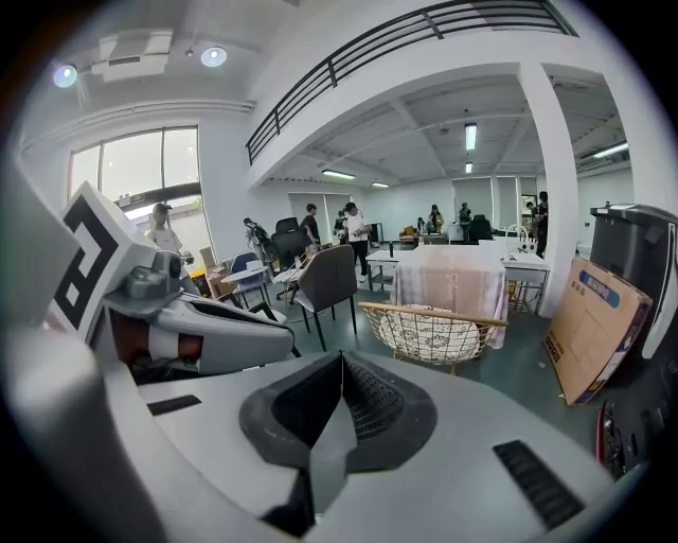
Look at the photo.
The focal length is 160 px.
Give me the range from the camera to the point at 285,180. (Unit: cm)
It's roughly 410 cm from the lens.
Out of the point at 309,172 and the point at 417,286, which one is the farther away?
The point at 309,172 is the farther one.
Given 80 cm, is the point at 345,313 nearer the camera than that?
no
